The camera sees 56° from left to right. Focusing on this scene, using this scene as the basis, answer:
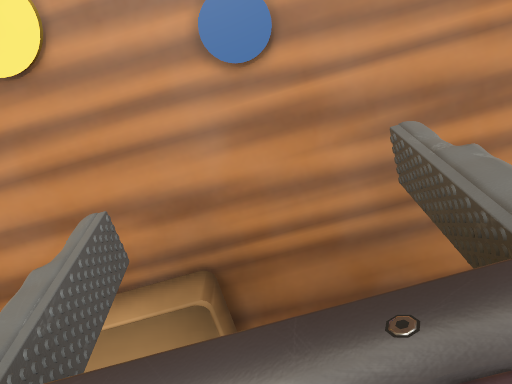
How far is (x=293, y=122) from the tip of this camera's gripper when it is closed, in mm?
87

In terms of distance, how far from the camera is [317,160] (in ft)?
0.880

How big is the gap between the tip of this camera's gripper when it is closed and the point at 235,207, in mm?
93

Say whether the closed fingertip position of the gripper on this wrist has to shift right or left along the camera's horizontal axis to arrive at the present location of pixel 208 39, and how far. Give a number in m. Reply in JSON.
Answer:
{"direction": "left", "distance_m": 0.022}

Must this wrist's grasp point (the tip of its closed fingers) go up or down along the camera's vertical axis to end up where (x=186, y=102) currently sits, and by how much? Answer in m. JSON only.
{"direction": "up", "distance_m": 0.049}

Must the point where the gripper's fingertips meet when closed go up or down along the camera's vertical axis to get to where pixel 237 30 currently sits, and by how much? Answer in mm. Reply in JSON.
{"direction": "up", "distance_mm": 81}

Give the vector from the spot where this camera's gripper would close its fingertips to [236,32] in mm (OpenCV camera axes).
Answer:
(-9, -80, 51)

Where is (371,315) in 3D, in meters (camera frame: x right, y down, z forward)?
(0.017, 0.018, 0.070)

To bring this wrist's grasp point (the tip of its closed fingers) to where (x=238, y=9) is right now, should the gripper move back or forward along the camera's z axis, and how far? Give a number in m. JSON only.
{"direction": "forward", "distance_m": 0.047}

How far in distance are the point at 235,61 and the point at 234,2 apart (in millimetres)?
28

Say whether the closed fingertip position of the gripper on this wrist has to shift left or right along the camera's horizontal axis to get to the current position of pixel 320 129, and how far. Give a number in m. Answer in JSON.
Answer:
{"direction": "right", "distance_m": 0.036}

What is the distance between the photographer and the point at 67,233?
0.920 ft

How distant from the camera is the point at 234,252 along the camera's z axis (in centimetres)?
28.8

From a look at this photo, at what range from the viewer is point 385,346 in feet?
0.209

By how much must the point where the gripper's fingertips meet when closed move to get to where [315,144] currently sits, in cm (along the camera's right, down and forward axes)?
(3.4, -2.8, 7.9)

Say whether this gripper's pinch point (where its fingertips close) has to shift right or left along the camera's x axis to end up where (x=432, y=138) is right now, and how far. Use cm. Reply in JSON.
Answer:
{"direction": "right", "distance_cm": 5.7}

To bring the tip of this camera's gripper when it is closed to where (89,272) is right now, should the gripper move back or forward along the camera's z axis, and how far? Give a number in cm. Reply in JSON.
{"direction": "back", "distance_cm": 3.0}

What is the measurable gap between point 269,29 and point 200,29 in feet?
0.111

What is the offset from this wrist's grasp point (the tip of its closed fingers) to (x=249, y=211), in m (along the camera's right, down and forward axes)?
(-0.003, 0.009, 0.093)

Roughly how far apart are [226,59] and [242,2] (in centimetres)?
2.8
